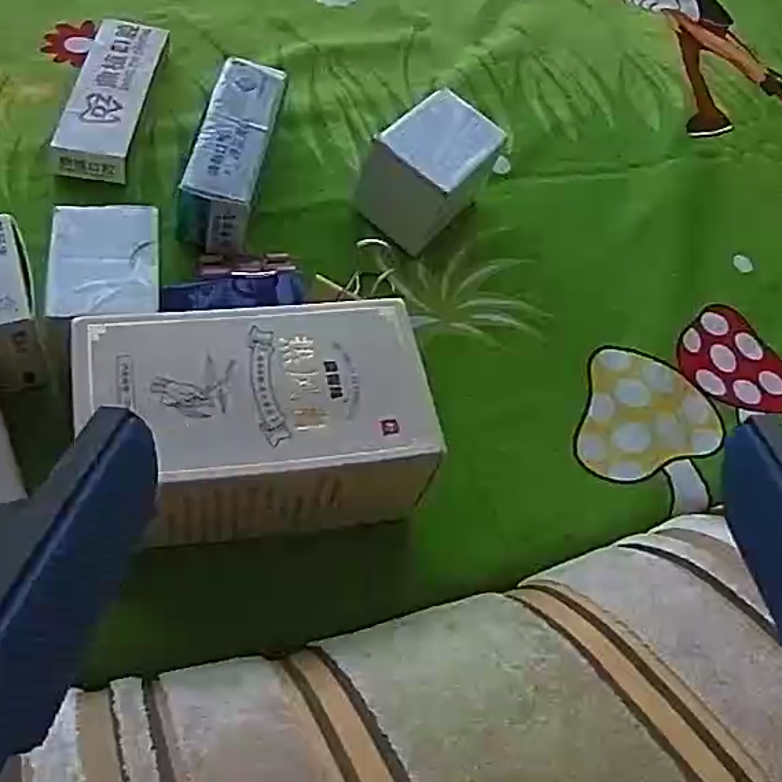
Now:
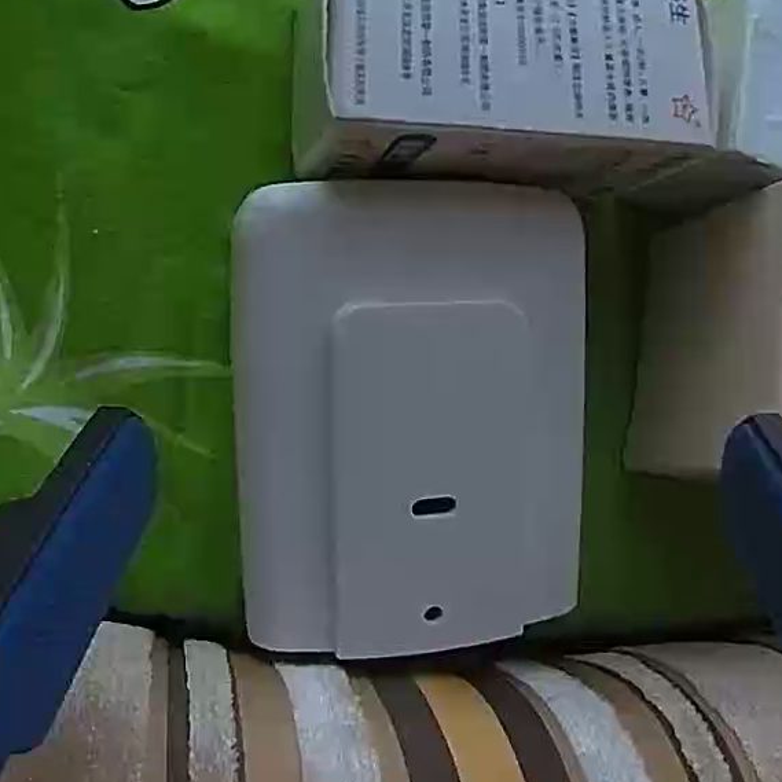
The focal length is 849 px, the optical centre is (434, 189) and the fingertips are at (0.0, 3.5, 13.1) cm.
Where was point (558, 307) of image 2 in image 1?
out of view
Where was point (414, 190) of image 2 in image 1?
out of view
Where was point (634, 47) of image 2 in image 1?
out of view
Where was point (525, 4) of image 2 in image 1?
out of view
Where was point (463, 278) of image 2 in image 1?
out of view
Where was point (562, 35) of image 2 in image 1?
out of view
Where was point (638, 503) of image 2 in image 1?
[137, 575]
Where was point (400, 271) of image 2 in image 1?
out of view
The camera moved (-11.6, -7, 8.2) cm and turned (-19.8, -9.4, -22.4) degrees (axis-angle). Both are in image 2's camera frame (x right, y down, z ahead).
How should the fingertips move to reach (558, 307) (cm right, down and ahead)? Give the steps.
Match in image 1: out of view, so can't triangulate
Estimated depth ≈ 14.7 cm
Right of the camera = (x − centre x) × depth / focal length = (558 − 434) × 14.7 / 849 = 2.1 cm
Down from the camera = (y − centre y) × depth / focal length = (307 − 189) × 14.7 / 849 = 2.0 cm
Offset = (right, down, depth) − fingertips = (2.1, 2.0, 14.7) − (0.0, 3.5, 13.1) = (2.1, -1.5, 1.6) cm
Between the fingers? no
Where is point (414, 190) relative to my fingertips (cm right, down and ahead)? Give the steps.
Match in image 1: out of view, so can't triangulate
Estimated depth ≈ 14.2 cm
Right of the camera = (x − centre x) × depth / focal length = (414 − 434) × 14.2 / 849 = -0.3 cm
Down from the camera = (y − centre y) × depth / focal length = (190 − 189) × 14.2 / 849 = 0.0 cm
Offset = (right, down, depth) − fingertips = (-0.3, 0.0, 14.2) − (0.0, 3.5, 13.1) = (-0.3, -3.5, 1.1) cm
Between the fingers? no
